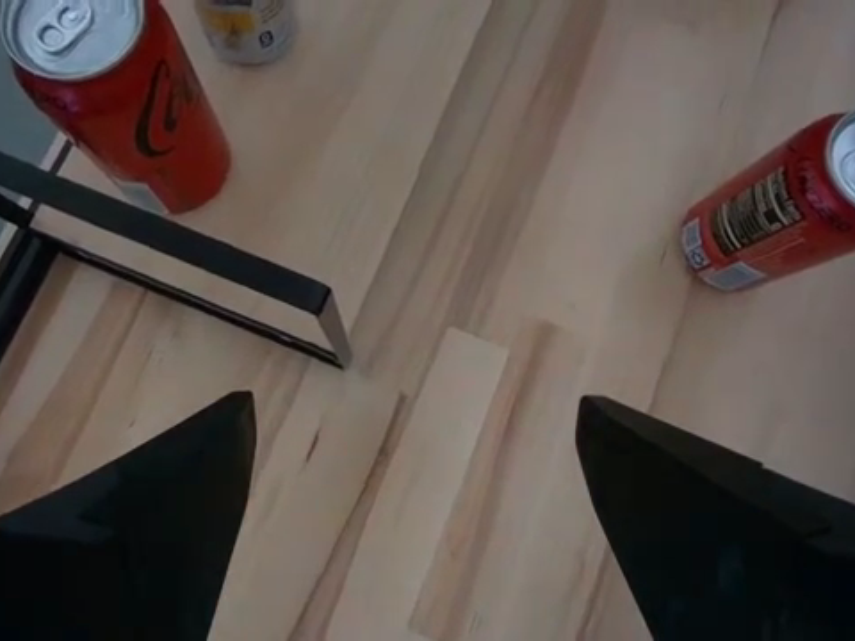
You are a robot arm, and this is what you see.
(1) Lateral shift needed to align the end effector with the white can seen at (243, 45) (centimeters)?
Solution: 8.9 to the left
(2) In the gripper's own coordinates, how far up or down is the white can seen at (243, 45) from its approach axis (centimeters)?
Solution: 9.4 up
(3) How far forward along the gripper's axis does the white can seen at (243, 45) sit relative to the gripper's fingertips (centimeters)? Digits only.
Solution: 26.5
